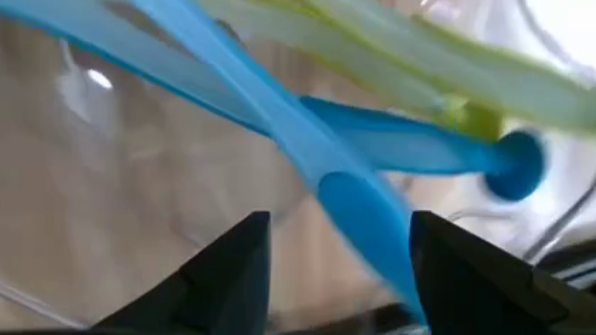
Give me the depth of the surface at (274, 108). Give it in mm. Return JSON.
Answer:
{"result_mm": 132}
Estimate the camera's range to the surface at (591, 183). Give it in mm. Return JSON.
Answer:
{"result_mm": 347}
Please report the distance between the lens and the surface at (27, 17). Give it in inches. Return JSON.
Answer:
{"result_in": 4.6}
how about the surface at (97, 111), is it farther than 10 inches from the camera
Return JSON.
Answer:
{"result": false}
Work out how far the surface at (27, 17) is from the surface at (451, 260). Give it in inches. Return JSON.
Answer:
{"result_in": 4.6}
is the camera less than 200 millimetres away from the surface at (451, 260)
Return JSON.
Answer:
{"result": true}
